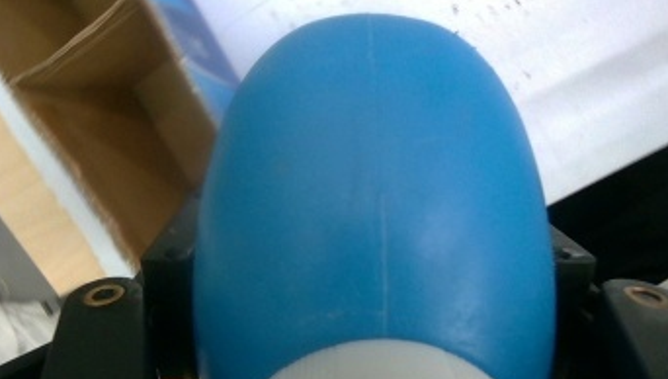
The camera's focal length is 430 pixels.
Compute the depth of the point at (x=651, y=340) in camera coordinates.
a. 0.9 centimeters b. 6.4 centimeters c. 3.3 centimeters d. 1.7 centimeters
b

Which lies at the greater depth: the point at (x=67, y=167) or the point at (x=143, y=180)?
a. the point at (x=67, y=167) b. the point at (x=143, y=180)
b

Which has more distance from the camera: the point at (x=145, y=118) or the point at (x=575, y=374)?
a. the point at (x=145, y=118) b. the point at (x=575, y=374)
a

Range to the point at (x=256, y=47)?
a. 38.9 centimeters b. 122.0 centimeters c. 68.9 centimeters
a

